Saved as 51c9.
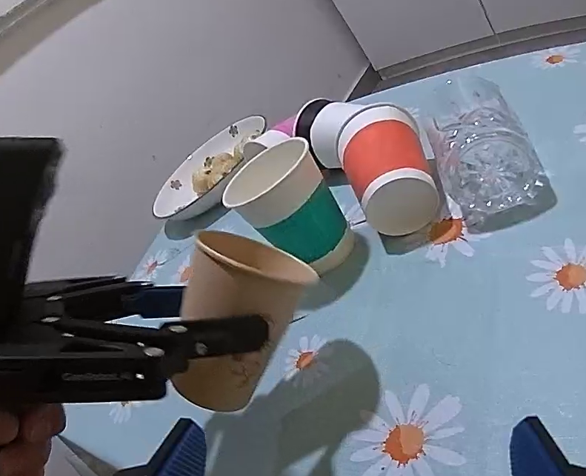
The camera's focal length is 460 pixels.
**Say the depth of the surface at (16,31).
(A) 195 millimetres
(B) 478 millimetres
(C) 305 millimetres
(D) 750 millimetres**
(D)

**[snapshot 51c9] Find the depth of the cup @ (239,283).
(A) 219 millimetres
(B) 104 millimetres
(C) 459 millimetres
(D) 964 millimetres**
(A)

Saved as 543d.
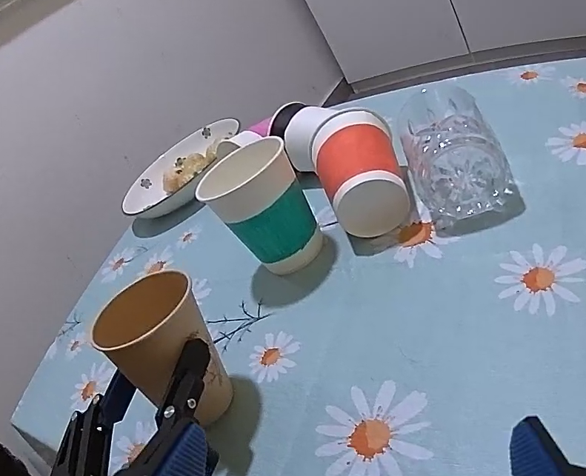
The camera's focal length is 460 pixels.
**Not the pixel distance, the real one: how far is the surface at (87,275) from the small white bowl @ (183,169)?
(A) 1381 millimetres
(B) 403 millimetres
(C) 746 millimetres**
(B)

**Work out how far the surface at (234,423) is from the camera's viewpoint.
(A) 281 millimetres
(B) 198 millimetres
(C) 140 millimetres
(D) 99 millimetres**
(A)

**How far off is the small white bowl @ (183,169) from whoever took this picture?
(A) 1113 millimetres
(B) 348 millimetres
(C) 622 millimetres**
(C)

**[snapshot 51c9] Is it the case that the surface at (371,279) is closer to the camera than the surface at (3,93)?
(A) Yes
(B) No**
(A)

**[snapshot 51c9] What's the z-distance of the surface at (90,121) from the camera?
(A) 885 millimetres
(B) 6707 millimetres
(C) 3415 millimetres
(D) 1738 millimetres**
(A)

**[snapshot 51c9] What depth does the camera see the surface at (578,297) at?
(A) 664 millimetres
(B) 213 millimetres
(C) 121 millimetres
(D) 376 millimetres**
(B)

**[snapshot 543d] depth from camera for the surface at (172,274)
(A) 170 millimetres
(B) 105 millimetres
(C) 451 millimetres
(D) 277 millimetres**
(D)

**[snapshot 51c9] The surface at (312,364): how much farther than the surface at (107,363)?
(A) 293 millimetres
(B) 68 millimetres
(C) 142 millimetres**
(C)

